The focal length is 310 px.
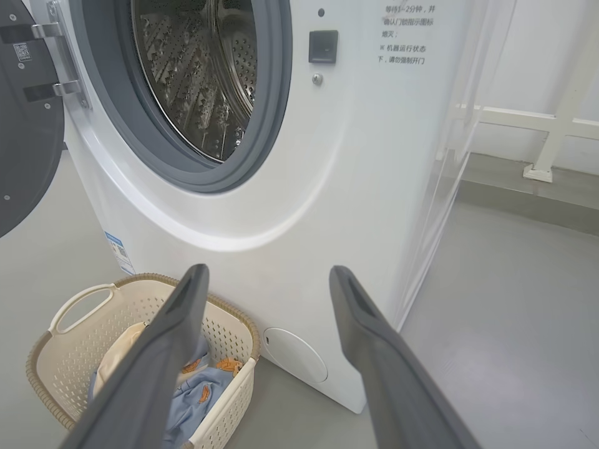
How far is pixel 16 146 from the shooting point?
0.395 m

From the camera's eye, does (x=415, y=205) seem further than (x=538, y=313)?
No

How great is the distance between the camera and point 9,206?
41.3 centimetres

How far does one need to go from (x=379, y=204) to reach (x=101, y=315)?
473 mm

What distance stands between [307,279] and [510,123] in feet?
3.125

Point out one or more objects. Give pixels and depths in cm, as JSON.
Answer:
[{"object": "washing machine door", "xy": [17, 188], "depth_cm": 41.4}, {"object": "blue-grey gasket", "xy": [276, 125], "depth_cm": 30.7}]

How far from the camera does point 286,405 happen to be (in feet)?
1.520

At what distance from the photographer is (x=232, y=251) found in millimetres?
398

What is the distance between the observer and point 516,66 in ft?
3.206

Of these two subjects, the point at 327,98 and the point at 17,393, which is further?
the point at 17,393

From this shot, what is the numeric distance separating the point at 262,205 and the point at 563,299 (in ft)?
2.270

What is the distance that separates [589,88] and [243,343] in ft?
3.684

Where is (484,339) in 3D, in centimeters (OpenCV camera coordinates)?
(33.8, 21.2, 58.7)

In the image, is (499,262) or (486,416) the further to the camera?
(499,262)

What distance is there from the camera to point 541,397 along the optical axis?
49.5 cm

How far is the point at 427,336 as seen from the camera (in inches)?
23.15

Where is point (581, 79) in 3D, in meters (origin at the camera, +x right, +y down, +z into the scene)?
(0.723, -0.372, 0.875)

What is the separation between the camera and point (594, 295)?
27.00 inches
